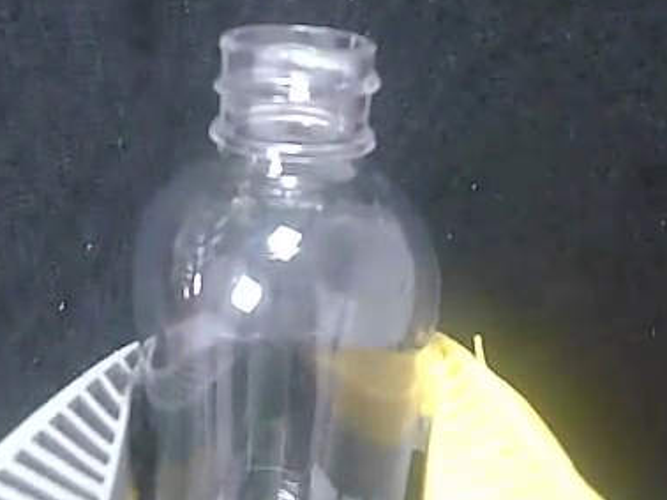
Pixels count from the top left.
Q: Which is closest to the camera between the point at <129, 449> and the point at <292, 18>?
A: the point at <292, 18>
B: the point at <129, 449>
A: B
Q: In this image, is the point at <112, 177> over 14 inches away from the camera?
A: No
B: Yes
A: A
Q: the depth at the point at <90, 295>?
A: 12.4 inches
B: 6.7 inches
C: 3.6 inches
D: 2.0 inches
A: B
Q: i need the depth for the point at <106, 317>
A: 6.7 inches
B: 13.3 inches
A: A
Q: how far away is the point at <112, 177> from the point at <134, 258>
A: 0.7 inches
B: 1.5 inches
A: A
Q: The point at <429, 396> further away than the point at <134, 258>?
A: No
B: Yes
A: A
